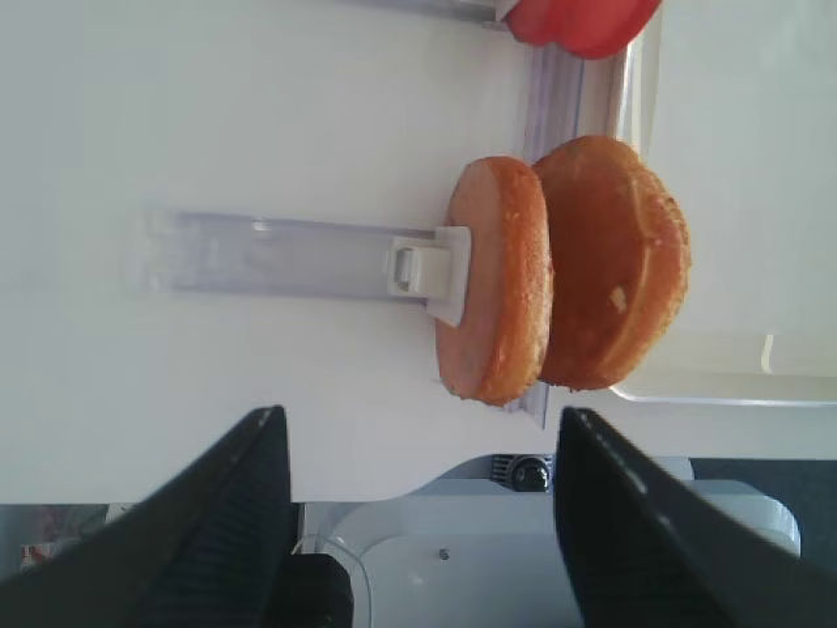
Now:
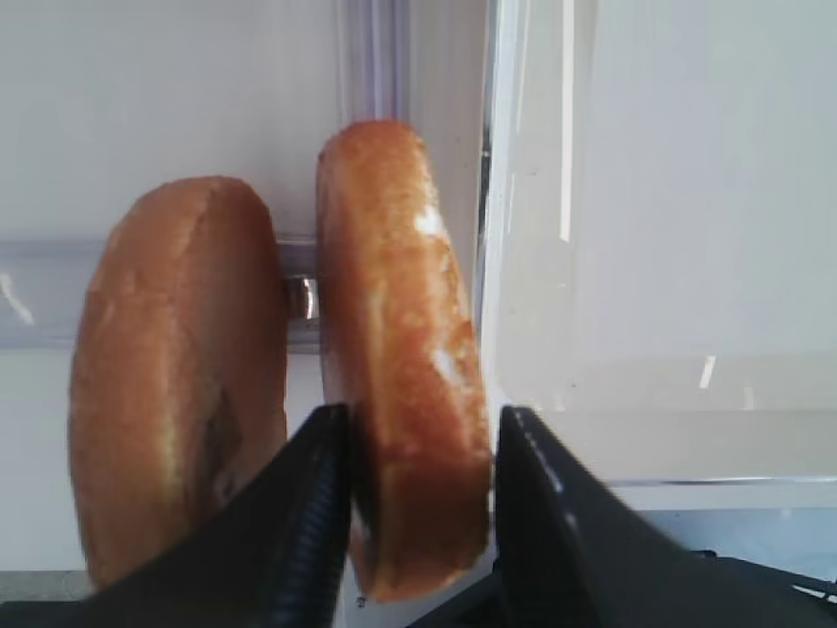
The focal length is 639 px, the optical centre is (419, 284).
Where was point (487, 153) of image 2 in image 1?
hidden
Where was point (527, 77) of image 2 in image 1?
hidden
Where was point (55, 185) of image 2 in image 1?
[341, 188]
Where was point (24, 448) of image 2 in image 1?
[260, 382]
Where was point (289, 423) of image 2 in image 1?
[450, 370]
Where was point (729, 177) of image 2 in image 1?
[713, 215]
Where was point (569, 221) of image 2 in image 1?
hidden
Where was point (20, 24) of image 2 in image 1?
[347, 93]
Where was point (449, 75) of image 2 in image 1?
hidden
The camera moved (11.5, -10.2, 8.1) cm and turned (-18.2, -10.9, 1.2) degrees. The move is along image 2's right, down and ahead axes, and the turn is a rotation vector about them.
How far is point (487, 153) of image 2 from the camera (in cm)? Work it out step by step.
Match in image 1: hidden, so can't triangulate
Depth ≈ 17.4 cm
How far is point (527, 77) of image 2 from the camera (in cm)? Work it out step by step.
Match in image 1: hidden, so can't triangulate
Depth ≈ 16.6 cm
